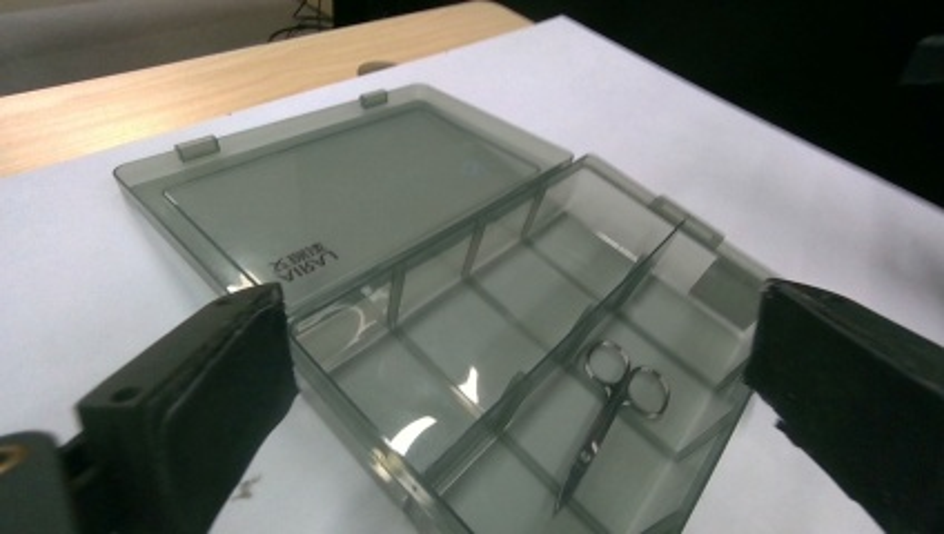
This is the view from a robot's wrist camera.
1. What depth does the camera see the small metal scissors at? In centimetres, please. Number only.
22
